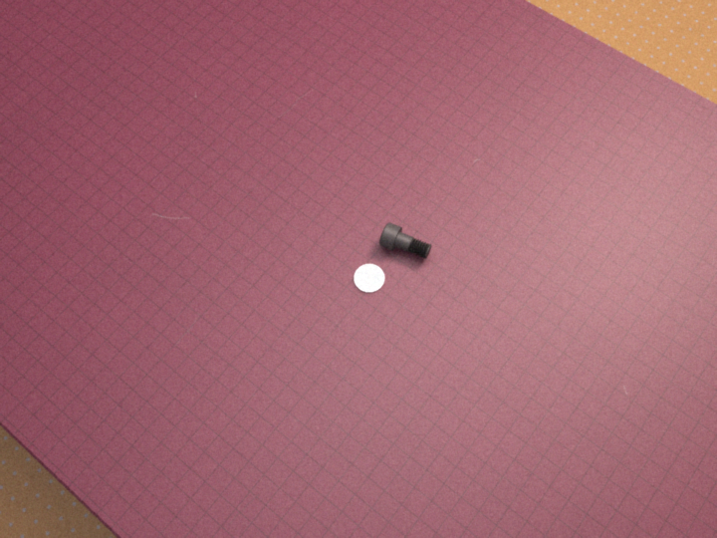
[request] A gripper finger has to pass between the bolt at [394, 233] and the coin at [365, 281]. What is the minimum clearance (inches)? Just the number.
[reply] 0.6
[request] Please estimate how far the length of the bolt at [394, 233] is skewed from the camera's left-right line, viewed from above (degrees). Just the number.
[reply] 25
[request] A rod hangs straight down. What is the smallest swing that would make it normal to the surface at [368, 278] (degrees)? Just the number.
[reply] 0
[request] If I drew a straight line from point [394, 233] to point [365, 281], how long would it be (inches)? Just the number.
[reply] 1.6
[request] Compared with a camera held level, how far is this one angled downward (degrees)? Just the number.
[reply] 66
